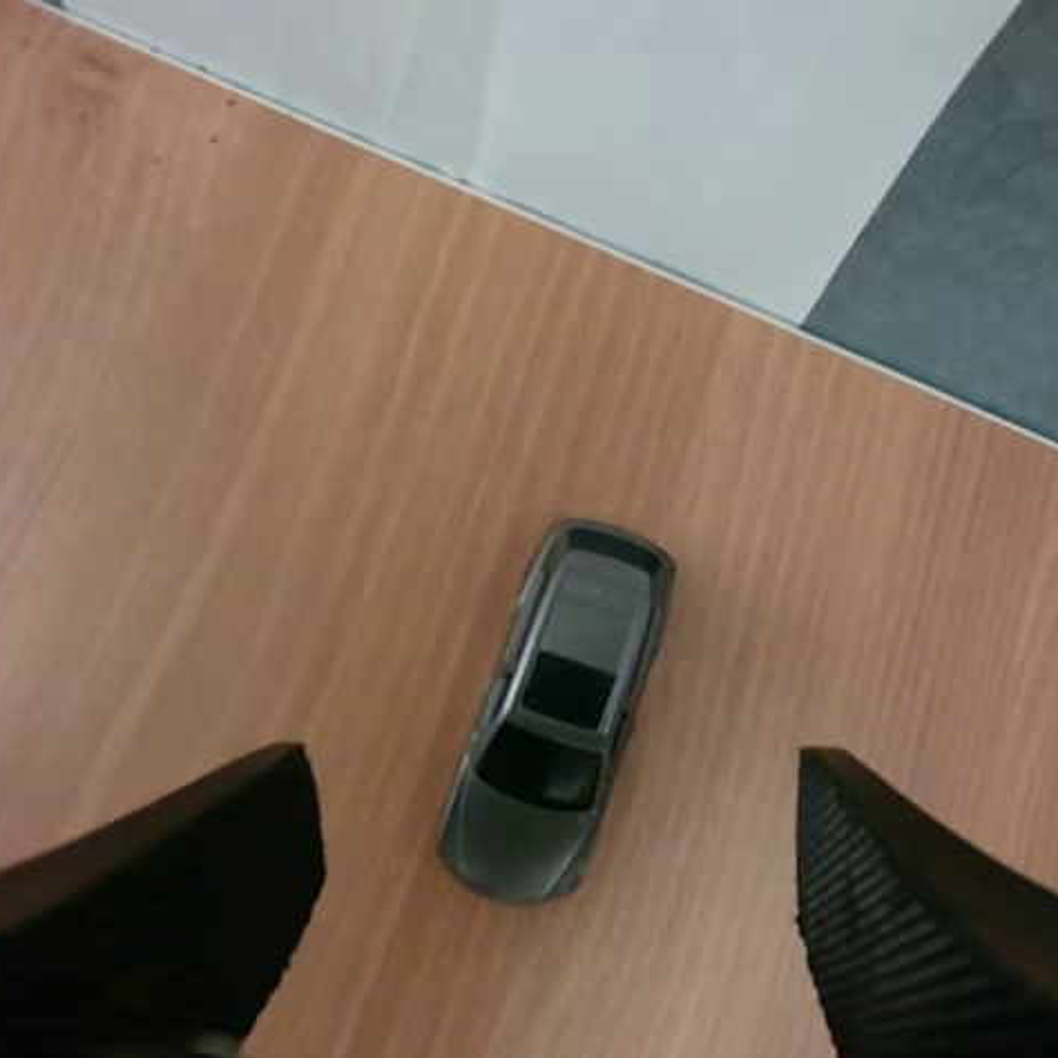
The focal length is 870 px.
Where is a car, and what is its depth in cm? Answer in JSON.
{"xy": [552, 731], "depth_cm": 14.2}
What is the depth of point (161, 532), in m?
0.153
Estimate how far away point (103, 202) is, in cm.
15.9
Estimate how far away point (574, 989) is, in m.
0.157
